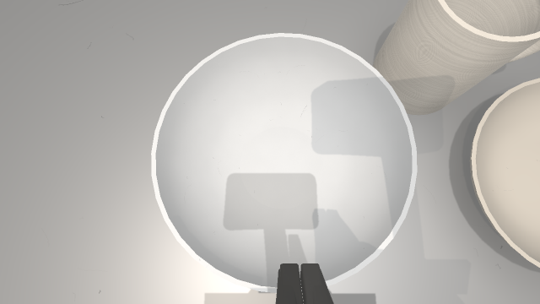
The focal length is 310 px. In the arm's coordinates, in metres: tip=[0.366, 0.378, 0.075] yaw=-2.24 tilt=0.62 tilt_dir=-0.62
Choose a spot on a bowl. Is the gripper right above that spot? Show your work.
Bowl: at (283, 160)
Where the gripper would land if lowered vertically: (290, 249)
Error right in the picture ≈ -0.003 m
Error up in the picture ≈ 0.069 m
Picture right, in the arm's axes = (cos(yaw), sin(yaw)) = (cos(-2.24), sin(-2.24)) = (-0.620, -0.784)
Picture up, in the arm's axes = (-sin(yaw), cos(yaw)) = (0.784, -0.620)
Move = error right * picture right + error up * picture up = -0.003 * (-0.620, -0.784) + 0.069 * (0.784, -0.620) = (0.056, -0.040) m
New position = tip + move = (0.366, 0.378) + (0.056, -0.040) = (0.422, 0.338) m
Distance to move = sqrt(0.056^2 + (-0.040)^2) = 0.069 m
Lined up (within 0.02 m)? 0.069 >= 0.02, so no
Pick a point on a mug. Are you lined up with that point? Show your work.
Mug: at (454, 49)
Where the gripper would land if lowered vertically: (290, 249)
Error right in the picture ≈ 0.092 m
Error up in the picture ≈ 0.115 m
Picture right, in the arm's axes = (cos(yaw), sin(yaw)) = (cos(-2.24), sin(-2.24)) = (-0.620, -0.784)
Picture up, in the arm's axes = (-sin(yaw), cos(yaw)) = (0.784, -0.620)
Move = error right * picture right + error up * picture up = 0.092 * (-0.620, -0.784) + 0.115 * (0.784, -0.620) = (0.033, -0.143) m
New position = tip + move = (0.366, 0.378) + (0.033, -0.143) = (0.399, 0.235) m
Distance to move = sqrt(0.033^2 + (-0.143)^2) = 0.147 m
Lined up (within 0.02 m)? 0.147 >= 0.02, so no
